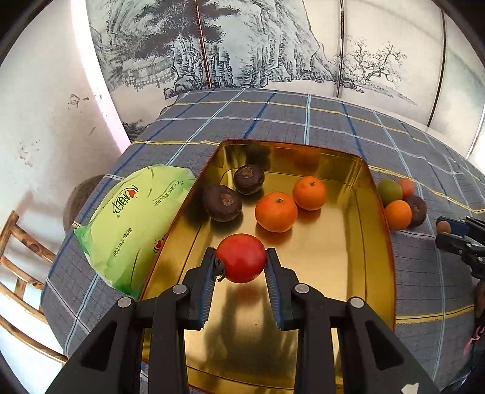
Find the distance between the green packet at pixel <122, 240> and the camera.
13.1 cm
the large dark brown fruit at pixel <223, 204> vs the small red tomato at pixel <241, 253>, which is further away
the large dark brown fruit
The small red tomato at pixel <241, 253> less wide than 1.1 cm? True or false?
false
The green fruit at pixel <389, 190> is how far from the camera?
17.5 cm
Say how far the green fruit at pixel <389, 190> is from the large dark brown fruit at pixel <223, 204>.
20.1 cm
